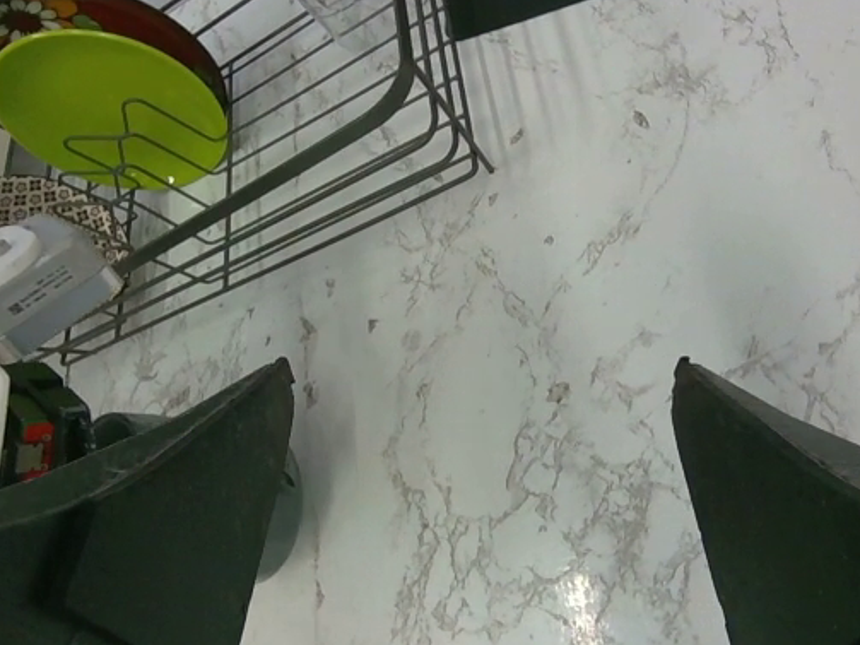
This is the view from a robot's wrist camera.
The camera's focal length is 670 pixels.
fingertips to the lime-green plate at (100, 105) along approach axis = 312 millimeters
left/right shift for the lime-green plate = 264 millimeters left
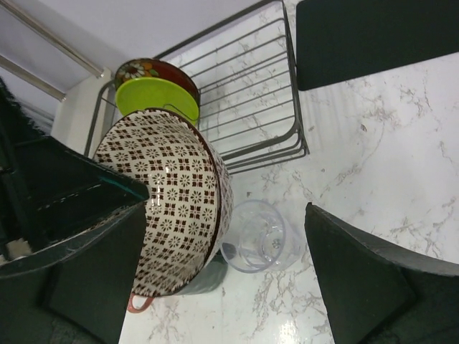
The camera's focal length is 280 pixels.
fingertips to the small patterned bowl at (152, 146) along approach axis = 69 millimeters
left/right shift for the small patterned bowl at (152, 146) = 54 millimeters left
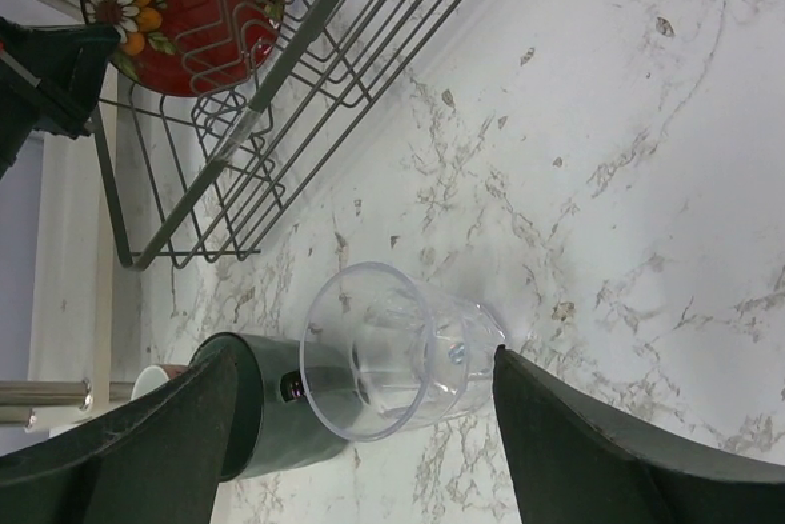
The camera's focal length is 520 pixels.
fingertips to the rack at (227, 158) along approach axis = 179 millimeters
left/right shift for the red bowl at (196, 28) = 130 millimeters left
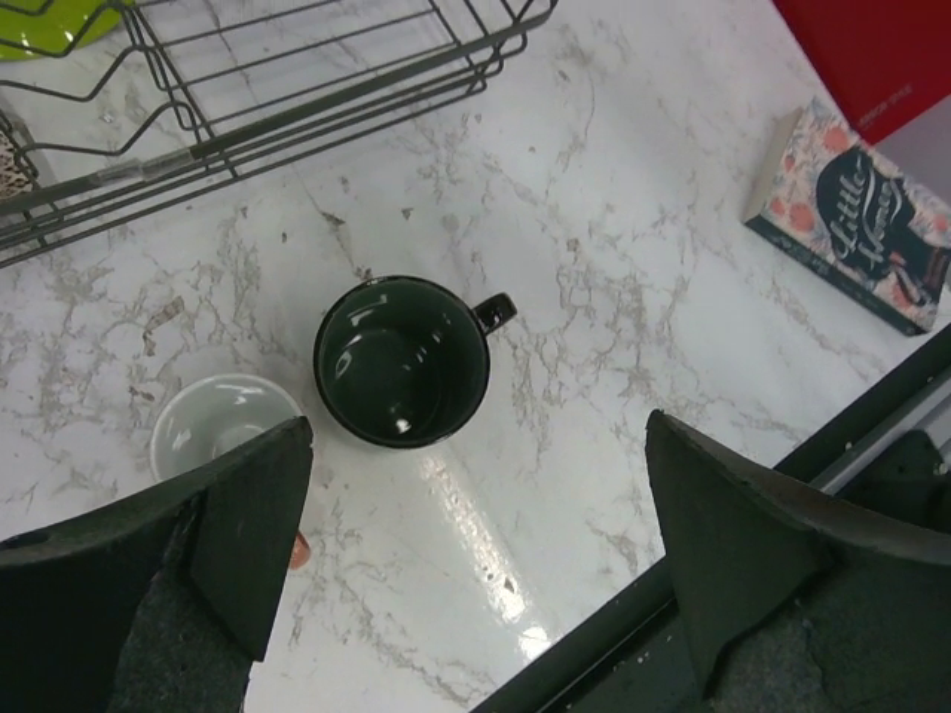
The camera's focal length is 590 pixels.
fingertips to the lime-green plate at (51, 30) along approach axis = 278 millimeters
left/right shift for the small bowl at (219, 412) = 128 millimeters left
